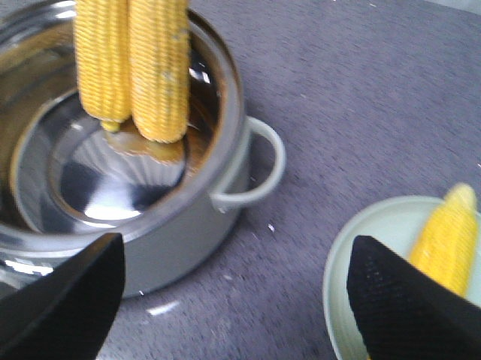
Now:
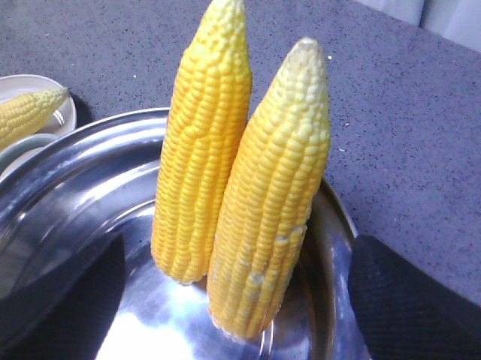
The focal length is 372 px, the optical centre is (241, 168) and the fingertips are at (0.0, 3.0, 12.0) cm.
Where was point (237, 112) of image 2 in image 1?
out of view
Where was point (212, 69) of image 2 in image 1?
out of view
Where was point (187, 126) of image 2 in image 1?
out of view
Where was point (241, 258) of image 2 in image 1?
[153, 60]
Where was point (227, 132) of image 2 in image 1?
out of view
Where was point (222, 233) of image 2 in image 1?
[135, 51]
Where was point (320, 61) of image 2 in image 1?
out of view
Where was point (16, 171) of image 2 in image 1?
out of view
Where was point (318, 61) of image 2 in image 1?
out of view
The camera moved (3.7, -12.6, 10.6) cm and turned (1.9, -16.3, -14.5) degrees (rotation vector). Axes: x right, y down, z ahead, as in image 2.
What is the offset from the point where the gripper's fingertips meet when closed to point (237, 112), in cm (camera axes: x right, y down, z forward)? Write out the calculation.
Match in image 1: out of view, so can't triangulate
Depth by eye ≈ 19.4 cm
Right of the camera = (x - centre x) · depth / focal length = (237 - 241) · 19.4 / 372 = -0.2 cm
Down from the camera = (y - centre y) · depth / focal length = (112 - 168) · 19.4 / 372 = -2.9 cm
Offset = (right, down, depth) - fingertips = (-0.2, -2.9, 19.4) - (0.0, 3.0, 12.0) = (-0.2, -5.9, 7.4) cm
Between the fingers? no
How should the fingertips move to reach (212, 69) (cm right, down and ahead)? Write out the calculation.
Match in image 1: out of view, so can't triangulate
Depth by eye ≈ 18.5 cm
Right of the camera = (x - centre x) · depth / focal length = (212 - 241) · 18.5 / 372 = -1.4 cm
Down from the camera = (y - centre y) · depth / focal length = (69 - 168) · 18.5 / 372 = -4.9 cm
Offset = (right, down, depth) - fingertips = (-1.4, -4.9, 18.5) - (0.0, 3.0, 12.0) = (-1.4, -7.9, 6.5) cm
Between the fingers? no
